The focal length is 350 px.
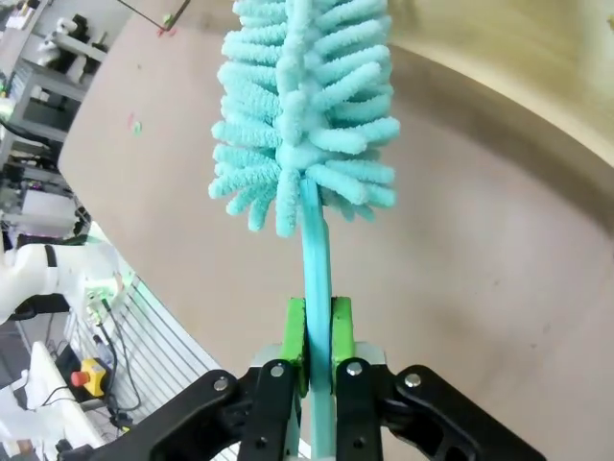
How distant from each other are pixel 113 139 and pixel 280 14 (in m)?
0.614

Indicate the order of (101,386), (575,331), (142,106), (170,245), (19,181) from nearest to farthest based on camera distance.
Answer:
(575,331) < (170,245) < (142,106) < (101,386) < (19,181)

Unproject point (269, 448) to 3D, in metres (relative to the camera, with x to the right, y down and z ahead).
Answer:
(-0.009, 0.051, 0.073)

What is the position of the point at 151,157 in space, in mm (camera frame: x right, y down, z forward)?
(-263, -134, 535)

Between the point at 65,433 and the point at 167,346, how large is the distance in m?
0.517

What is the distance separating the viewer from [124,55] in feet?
2.020

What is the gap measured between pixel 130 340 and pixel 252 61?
0.797m

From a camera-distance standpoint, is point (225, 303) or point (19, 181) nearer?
point (225, 303)

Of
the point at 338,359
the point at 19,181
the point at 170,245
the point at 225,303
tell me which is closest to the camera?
the point at 338,359

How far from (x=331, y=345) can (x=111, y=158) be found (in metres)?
0.636

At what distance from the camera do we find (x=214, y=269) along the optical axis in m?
0.462

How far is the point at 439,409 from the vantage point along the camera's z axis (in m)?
0.082

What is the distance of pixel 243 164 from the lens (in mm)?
124

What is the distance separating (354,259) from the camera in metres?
0.381

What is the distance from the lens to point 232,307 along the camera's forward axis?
44.5 centimetres

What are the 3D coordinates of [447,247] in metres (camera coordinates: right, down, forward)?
(0.146, 0.010, 0.340)

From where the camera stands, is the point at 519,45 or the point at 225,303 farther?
the point at 225,303

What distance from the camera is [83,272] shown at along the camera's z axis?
675 millimetres

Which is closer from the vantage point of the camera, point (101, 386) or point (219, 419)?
point (219, 419)

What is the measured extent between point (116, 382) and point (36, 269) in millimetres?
371

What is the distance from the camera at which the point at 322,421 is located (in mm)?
121

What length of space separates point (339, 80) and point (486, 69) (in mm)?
143

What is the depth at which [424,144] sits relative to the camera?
35.6 centimetres
